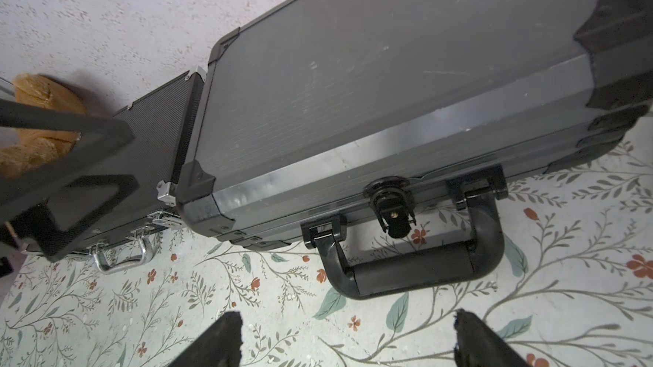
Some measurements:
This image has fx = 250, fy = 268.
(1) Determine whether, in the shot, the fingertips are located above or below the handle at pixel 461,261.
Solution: Below.
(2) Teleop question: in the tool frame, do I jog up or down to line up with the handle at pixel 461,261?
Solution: Down.
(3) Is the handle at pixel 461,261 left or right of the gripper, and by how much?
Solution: 8.0 centimeters right.
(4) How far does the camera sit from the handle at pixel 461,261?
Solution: About 17.8 centimeters.
